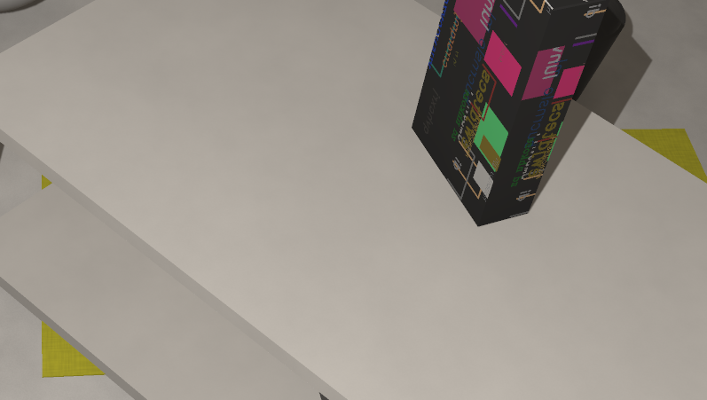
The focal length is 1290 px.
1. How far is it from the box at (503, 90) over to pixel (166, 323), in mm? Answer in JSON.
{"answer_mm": 303}
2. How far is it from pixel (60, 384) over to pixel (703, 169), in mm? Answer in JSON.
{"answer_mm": 560}
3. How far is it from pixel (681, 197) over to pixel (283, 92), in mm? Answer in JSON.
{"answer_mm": 262}
